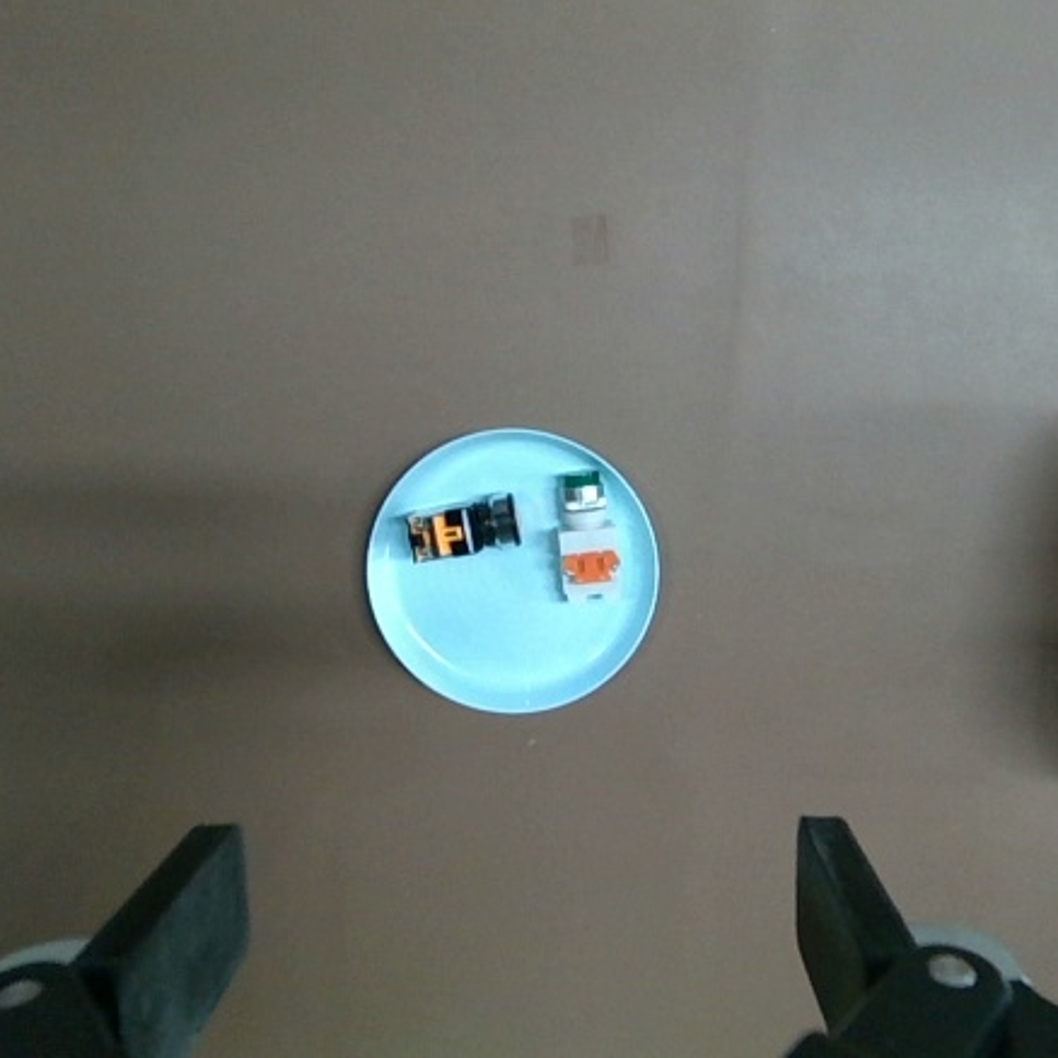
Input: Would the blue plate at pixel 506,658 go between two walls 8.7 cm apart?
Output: Nope
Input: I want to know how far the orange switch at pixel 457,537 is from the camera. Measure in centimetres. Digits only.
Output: 58.6
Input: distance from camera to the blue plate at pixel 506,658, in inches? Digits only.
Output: 24.3
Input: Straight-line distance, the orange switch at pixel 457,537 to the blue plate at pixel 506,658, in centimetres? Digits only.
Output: 9.2
